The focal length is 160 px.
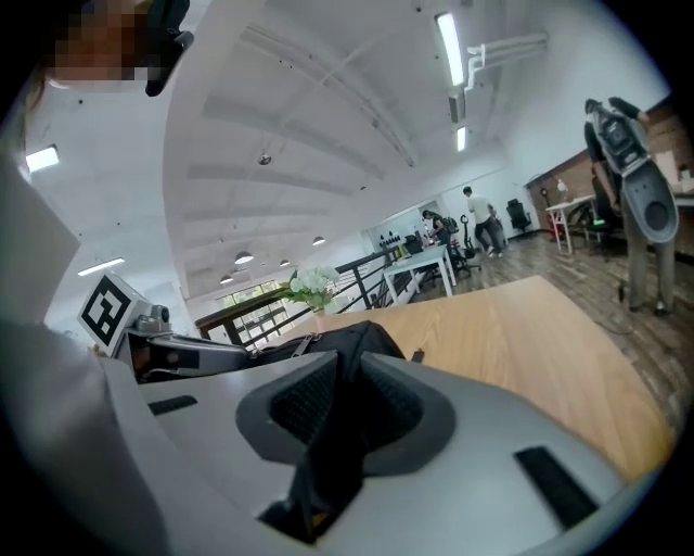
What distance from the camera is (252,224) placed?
4.456 m

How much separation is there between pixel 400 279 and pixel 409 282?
37.0 centimetres

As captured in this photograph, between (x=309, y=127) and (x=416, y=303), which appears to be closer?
(x=416, y=303)

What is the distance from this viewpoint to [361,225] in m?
6.146

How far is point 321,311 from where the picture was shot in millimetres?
555

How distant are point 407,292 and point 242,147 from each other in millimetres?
4029

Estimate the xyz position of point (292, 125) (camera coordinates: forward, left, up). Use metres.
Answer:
(2.190, 0.986, 2.575)

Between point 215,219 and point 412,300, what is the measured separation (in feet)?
16.109

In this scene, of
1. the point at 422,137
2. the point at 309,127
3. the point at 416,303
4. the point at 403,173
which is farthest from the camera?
the point at 403,173

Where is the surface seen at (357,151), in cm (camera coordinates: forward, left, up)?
(351.6, -21.2, 302.0)

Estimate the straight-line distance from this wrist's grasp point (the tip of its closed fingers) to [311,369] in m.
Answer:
0.029

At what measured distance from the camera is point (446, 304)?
1.637ft

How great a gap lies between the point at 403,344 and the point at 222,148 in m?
3.635

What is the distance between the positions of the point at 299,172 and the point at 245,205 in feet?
5.543

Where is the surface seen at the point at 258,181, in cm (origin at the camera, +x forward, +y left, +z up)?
(321.0, 208.1, 210.4)

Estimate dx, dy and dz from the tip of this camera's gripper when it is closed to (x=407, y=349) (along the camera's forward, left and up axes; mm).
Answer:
(257, -149, -132)

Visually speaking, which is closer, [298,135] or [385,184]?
[298,135]

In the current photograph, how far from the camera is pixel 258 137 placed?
2.131 meters

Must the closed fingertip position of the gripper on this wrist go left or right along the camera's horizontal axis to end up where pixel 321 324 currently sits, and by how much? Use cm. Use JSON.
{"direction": "left", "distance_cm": 8.8}

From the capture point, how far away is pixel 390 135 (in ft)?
9.419

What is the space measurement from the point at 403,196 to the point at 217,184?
209.22 inches

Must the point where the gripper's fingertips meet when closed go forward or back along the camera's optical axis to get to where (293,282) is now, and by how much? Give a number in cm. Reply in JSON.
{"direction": "forward", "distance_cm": 39.5}

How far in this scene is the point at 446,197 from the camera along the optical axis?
4283mm

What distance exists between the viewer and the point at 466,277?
2614mm

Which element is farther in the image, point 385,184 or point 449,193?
point 385,184

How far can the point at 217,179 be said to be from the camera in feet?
8.236

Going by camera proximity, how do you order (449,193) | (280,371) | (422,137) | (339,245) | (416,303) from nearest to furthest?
(280,371)
(416,303)
(422,137)
(449,193)
(339,245)
